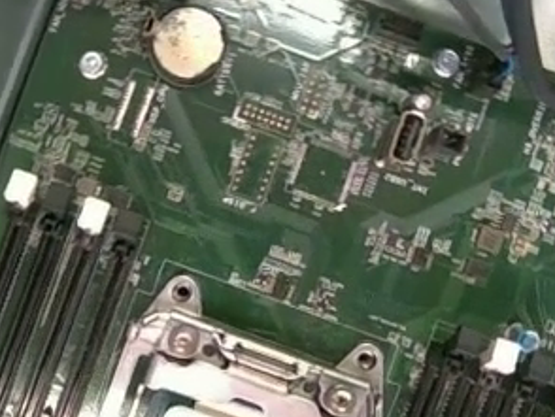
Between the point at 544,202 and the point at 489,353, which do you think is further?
the point at 544,202

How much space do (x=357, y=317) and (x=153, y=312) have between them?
5.8 cm

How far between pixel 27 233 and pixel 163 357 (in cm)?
5.1

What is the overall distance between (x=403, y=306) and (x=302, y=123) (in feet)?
0.195

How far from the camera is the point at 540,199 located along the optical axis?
8.83 inches

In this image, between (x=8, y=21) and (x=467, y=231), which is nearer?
(x=8, y=21)

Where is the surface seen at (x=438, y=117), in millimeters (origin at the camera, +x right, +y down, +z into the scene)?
(45, -26, 221)

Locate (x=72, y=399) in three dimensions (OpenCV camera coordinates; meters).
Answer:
(-0.058, 0.054, 0.205)

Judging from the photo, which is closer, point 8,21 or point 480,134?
point 8,21

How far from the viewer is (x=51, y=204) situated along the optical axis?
0.190 metres

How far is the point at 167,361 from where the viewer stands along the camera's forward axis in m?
0.203

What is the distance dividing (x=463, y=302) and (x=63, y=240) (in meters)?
0.115

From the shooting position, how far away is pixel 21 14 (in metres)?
0.193

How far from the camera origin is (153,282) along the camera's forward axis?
8.28 inches

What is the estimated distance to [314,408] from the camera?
0.680 feet

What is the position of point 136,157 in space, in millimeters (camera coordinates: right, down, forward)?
(-40, -14, 211)

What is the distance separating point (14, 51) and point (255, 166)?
2.91 inches

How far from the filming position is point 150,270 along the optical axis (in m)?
0.210

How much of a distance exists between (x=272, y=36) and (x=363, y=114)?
3.4cm

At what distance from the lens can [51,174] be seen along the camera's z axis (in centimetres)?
20.8

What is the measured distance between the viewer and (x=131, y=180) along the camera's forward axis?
0.691 ft
